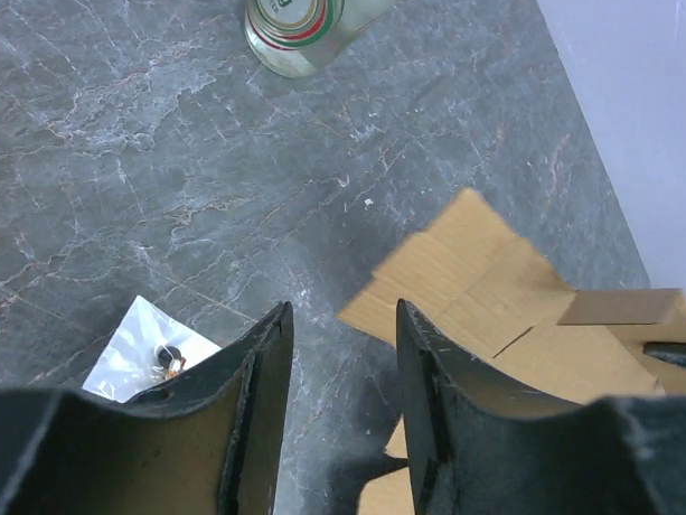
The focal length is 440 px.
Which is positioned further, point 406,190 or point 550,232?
point 550,232

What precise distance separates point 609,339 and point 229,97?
0.928 feet

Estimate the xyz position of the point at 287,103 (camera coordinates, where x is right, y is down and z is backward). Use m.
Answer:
(-0.037, -0.103, -0.293)

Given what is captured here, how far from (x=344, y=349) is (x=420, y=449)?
181 mm

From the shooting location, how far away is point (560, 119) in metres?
0.581

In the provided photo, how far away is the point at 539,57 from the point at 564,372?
1.581 ft

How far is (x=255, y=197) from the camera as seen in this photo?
261 millimetres

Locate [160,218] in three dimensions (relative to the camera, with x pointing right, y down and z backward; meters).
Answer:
(-0.093, -0.020, -0.224)

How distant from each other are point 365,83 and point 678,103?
0.507 metres

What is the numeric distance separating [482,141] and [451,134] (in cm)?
5.2

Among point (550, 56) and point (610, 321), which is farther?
point (550, 56)

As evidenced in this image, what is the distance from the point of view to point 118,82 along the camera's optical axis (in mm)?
226

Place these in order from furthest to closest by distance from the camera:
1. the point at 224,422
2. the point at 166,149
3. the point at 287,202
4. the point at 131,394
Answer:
the point at 287,202, the point at 166,149, the point at 131,394, the point at 224,422

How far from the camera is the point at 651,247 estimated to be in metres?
0.664

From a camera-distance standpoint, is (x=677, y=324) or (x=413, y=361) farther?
(x=677, y=324)

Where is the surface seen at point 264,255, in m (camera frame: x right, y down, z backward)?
(-0.045, -0.001, -0.256)

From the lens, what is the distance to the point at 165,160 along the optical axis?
23.2 cm

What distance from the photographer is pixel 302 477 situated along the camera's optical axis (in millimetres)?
239

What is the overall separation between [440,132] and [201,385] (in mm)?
363

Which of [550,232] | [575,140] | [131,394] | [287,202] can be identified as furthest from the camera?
[575,140]

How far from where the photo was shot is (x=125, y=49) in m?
0.233

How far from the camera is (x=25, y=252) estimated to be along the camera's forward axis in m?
0.185

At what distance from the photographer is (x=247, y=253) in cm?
25.0
